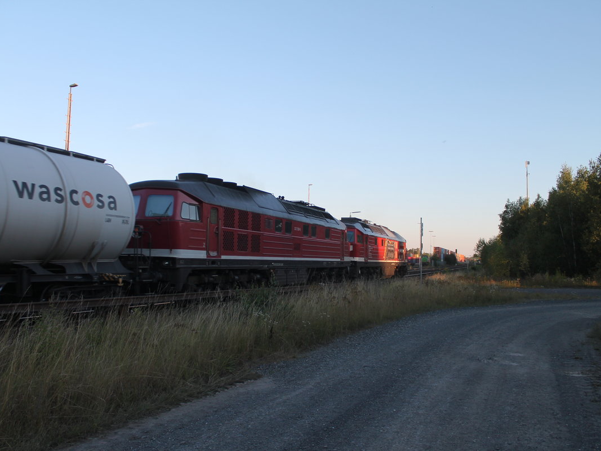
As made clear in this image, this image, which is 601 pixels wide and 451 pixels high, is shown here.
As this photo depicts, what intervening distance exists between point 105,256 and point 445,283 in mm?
18161

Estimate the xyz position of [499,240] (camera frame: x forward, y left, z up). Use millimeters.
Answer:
(64492, -26080, -1967)

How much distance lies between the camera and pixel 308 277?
72.4 feet

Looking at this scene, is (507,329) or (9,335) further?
(507,329)

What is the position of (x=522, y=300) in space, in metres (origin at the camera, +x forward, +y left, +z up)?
(21.90, -9.90, -3.33)

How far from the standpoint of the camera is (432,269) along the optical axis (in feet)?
199

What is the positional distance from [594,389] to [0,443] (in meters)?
7.20

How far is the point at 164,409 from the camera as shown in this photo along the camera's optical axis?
5614 mm

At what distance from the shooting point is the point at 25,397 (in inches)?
194

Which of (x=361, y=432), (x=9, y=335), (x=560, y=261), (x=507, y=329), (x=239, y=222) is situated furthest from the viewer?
(x=560, y=261)

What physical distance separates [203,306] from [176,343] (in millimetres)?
4464

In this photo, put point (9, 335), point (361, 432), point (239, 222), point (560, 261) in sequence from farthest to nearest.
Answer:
point (560, 261)
point (239, 222)
point (9, 335)
point (361, 432)

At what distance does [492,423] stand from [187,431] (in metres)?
3.22

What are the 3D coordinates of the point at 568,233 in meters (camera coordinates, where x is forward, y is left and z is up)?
(38.57, -20.96, -0.64)

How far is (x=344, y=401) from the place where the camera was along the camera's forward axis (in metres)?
6.02

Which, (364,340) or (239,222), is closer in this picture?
(364,340)

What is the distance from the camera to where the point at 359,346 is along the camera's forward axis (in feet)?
32.3

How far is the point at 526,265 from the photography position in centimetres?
3862

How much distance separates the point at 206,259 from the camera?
13648mm

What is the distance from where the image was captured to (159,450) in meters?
4.40

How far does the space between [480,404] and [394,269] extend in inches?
1271

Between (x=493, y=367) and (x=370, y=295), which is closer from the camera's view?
(x=493, y=367)

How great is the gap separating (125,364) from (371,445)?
3.28m
